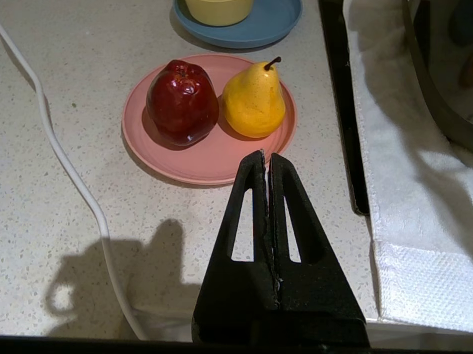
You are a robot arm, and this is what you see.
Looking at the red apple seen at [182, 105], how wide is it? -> Approx. 6.4 centimetres.
